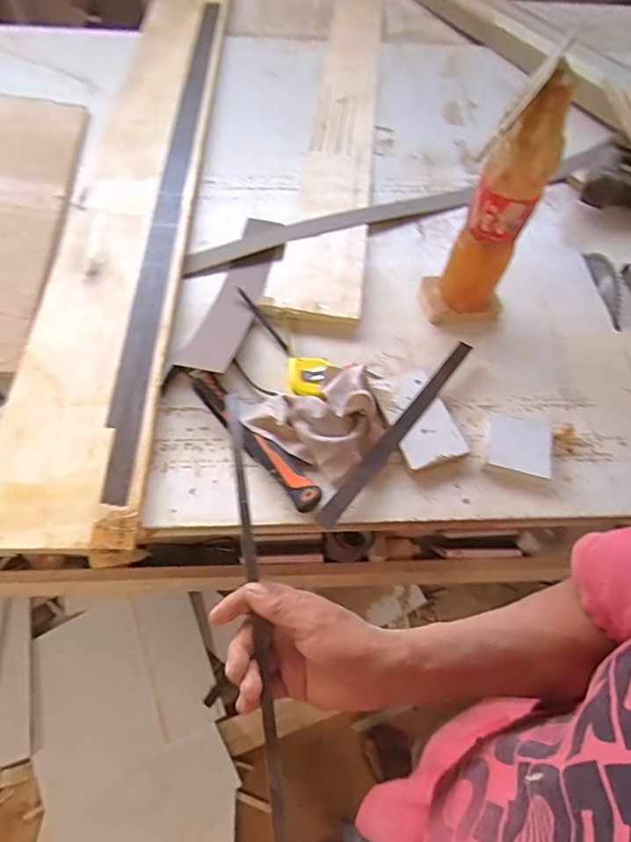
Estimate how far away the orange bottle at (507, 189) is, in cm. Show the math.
Edges: (568, 66), (449, 308)
Real size: about 34.5 cm
Size in pixels = sqrt((568 - 449)^2 + (308 - 66)^2) = 270 px
Focal length: about 510 px
Distance from the camera = focal length * real size / size in pixels = 510 * 34.5 / 270 = 65.2 cm
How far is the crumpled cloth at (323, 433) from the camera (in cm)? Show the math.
Edges: (242, 423), (367, 372)
Real size: about 16.8 cm
Size in pixels = sqrt((367 - 242)^2 + (423 - 372)^2) = 135 px
Distance from the camera = focal length * real size / size in pixels = 510 * 16.8 / 135 = 63.5 cm
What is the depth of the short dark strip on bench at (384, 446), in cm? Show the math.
Edges: (470, 345), (320, 525)
Real size: about 29.7 cm
Size in pixels = sqrt((470 - 320)^2 + (525 - 345)^2) = 234 px
Distance from the camera = focal length * real size / size in pixels = 510 * 29.7 / 234 = 64.7 cm
